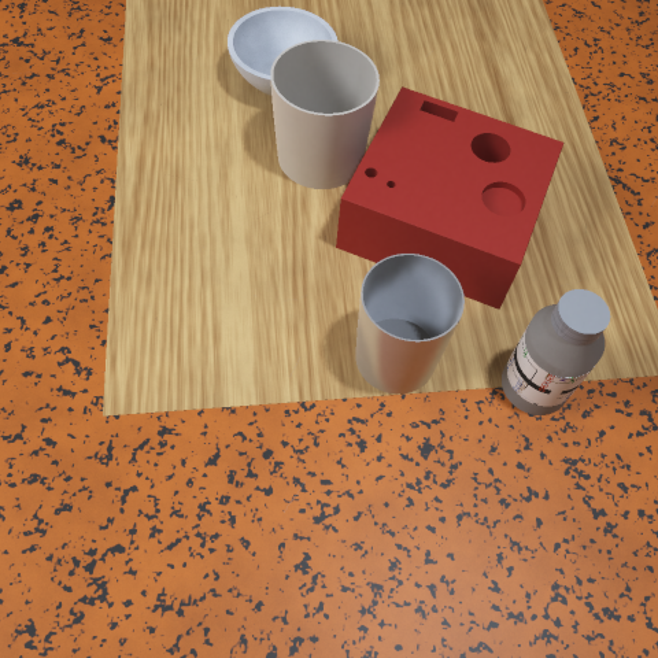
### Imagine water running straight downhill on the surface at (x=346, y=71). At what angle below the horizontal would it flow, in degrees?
About 87°.

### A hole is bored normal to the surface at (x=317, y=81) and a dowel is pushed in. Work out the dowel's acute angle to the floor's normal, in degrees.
About 87°.

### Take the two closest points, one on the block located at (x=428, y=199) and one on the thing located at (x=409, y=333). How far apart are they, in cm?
About 4 centimeters.

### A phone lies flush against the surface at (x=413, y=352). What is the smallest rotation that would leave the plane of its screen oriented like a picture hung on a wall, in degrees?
About 2°.

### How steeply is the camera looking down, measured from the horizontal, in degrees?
About 60°.

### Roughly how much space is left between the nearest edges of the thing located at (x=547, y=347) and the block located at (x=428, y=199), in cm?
About 4 centimeters.

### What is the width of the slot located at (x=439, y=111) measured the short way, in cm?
About 1 centimeter.

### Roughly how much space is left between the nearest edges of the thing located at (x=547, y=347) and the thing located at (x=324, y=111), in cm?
About 19 centimeters.

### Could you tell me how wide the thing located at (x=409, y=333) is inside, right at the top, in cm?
About 6 centimeters.

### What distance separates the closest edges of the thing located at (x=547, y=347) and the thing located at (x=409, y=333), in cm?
About 4 centimeters.

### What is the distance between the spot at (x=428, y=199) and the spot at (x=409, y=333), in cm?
About 9 centimeters.

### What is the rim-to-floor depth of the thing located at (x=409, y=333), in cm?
About 7 centimeters.

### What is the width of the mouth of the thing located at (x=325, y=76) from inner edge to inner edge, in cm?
About 7 centimeters.

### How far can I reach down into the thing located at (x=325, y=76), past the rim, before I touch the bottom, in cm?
About 7 centimeters.

